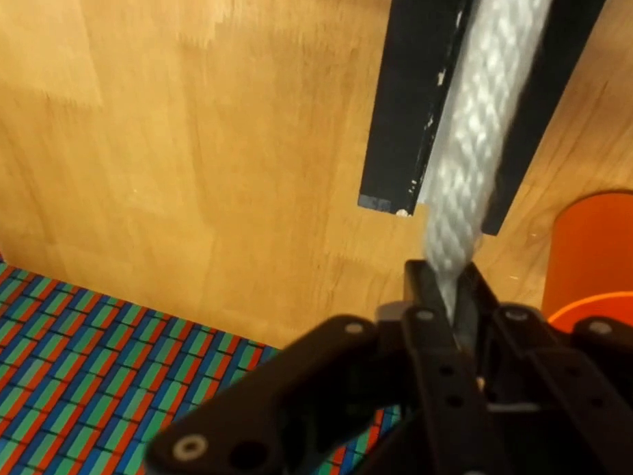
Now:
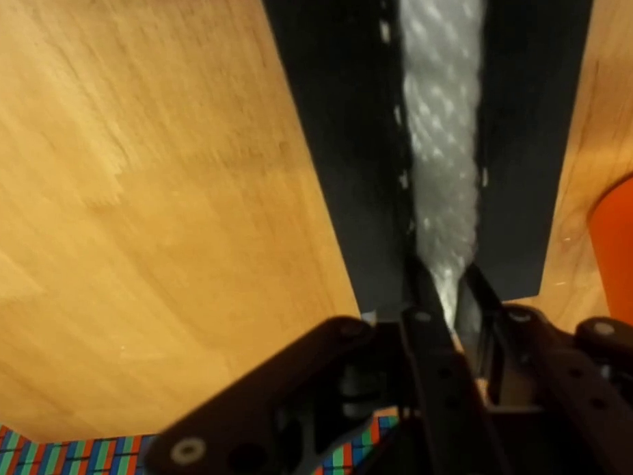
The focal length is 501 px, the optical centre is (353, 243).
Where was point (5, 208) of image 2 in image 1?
[116, 14]
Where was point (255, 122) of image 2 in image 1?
[342, 23]
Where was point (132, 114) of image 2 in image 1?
out of view
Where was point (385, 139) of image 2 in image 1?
[445, 35]
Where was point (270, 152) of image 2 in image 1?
[341, 54]
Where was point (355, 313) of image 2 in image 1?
[340, 237]
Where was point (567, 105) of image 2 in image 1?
[573, 60]
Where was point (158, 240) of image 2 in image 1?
[217, 96]
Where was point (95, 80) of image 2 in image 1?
out of view
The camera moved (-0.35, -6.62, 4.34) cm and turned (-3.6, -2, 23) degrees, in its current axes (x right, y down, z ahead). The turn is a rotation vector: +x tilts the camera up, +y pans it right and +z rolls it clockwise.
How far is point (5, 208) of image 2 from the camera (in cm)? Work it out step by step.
Match in image 1: (116, 14)
Lens distortion: small
With the camera's turn undone = (116, 14) rotated by (3.6, 2, -23) degrees = (54, 90)
Disparity in y = 90 − 208 = -118 px
Pixels from centre = 90 − 243 = -153 px
Depth = (focal length × move down − pixels from centre × move ahead) / disparity = (501 × (-6.62) − (-153) × 4.34) / (-118) = (-3316.62 − (-664.02)) / (-118) = -2652.6 / (-118) = 22.5 cm
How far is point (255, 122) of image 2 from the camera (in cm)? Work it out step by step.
Match in image 1: (342, 23)
Lens distortion: small
With the camera's turn undone = (342, 23) rotated by (3.6, 2, -23) degrees = (265, 5)
Disparity in y = 5 − 122 = -117 px
Pixels from centre = 5 − 243 = -238 px
Depth = (focal length × move down − pixels from centre × move ahead) / disparity = (501 × (-6.62) − (-238) × 4.34) / (-117) = (-3316.62 − (-1032.92)) / (-117) = -2283.7 / (-117) = 19.5 cm
